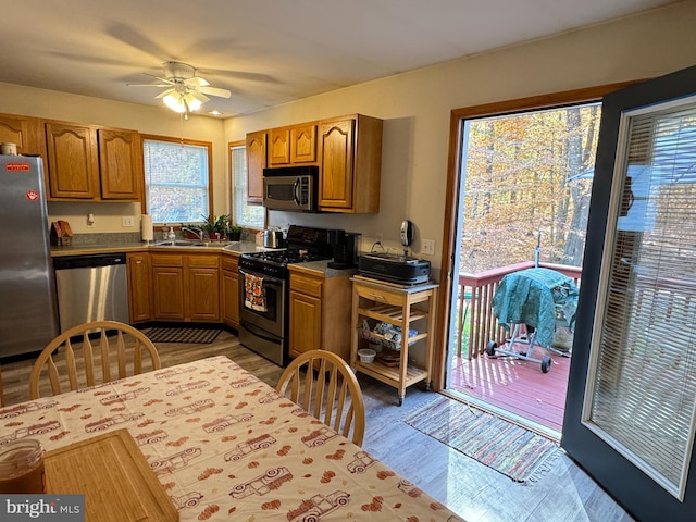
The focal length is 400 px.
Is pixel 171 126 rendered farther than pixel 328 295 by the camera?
Yes

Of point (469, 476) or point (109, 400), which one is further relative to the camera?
point (469, 476)

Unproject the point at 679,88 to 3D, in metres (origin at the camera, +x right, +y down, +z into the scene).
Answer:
(1.47, -0.77, 1.79)

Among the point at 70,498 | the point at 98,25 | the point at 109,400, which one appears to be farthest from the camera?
the point at 98,25

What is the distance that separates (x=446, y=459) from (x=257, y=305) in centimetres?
210

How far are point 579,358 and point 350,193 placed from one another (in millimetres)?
1987

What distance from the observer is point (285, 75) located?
11.1ft

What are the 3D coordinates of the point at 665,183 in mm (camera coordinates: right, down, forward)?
(1523, -374, 1936)

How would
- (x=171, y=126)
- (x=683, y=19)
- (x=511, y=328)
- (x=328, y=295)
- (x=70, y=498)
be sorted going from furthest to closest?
(x=171, y=126), (x=511, y=328), (x=328, y=295), (x=683, y=19), (x=70, y=498)

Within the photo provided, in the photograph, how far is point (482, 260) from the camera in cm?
546

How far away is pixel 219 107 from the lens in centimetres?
463

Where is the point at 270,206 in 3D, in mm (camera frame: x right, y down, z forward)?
(-786, -555, 4070)

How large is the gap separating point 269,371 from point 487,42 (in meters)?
2.97

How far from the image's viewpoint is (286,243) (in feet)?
14.3

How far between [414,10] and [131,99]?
11.6 feet

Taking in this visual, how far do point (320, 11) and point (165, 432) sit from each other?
85.0 inches

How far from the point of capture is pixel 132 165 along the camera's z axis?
4387 millimetres

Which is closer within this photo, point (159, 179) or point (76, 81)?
point (76, 81)

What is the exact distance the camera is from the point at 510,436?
2619 millimetres

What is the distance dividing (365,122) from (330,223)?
3.60ft

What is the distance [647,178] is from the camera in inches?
79.1

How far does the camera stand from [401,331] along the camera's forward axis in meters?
2.93

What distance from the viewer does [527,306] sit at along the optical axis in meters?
3.66
